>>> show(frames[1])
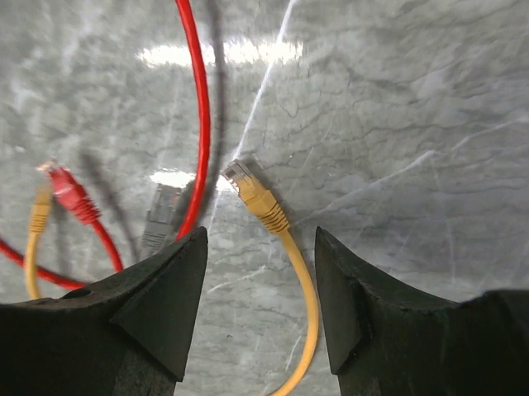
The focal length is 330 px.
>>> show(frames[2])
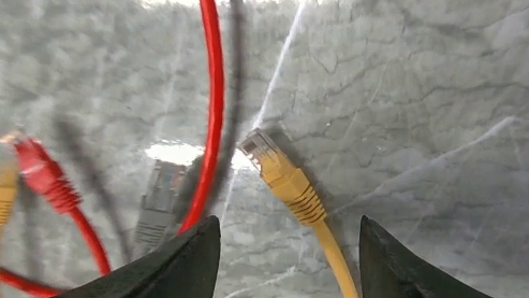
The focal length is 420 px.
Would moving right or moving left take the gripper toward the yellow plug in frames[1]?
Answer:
Left.
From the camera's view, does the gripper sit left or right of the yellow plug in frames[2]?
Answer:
Right.
